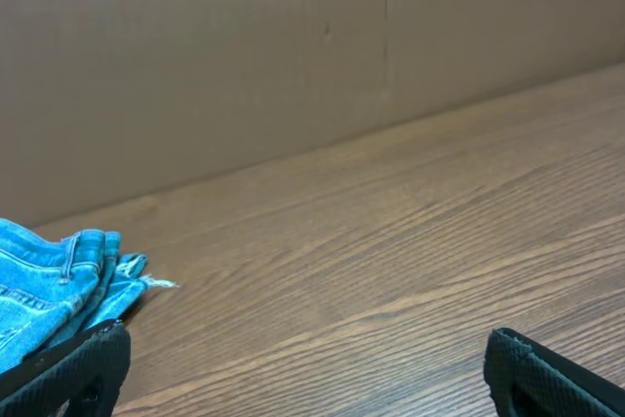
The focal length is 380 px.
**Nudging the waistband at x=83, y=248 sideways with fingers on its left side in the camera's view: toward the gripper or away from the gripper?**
Toward the gripper

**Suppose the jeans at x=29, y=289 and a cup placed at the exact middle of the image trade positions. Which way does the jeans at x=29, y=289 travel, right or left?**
Right

